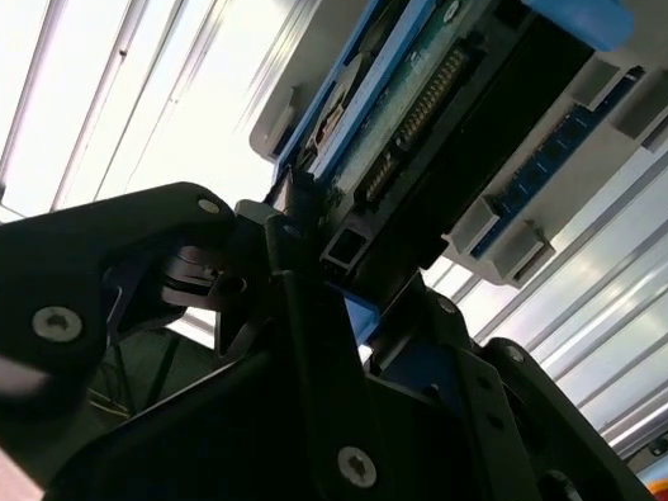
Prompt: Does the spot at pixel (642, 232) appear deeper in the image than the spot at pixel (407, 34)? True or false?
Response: true

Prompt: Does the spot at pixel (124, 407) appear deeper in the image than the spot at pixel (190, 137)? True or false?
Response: true

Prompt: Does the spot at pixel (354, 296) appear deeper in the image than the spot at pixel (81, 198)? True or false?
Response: false

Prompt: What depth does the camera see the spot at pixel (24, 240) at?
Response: 7.5 centimeters

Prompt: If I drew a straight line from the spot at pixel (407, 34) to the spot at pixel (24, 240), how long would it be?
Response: 10.2 centimeters

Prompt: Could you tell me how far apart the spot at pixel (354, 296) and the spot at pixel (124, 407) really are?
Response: 154.7 centimeters

